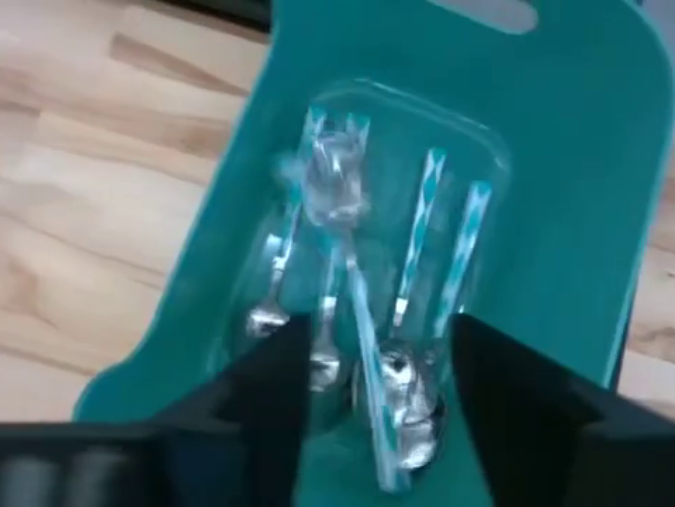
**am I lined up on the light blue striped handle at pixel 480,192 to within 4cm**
no

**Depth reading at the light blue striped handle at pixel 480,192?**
30.3cm

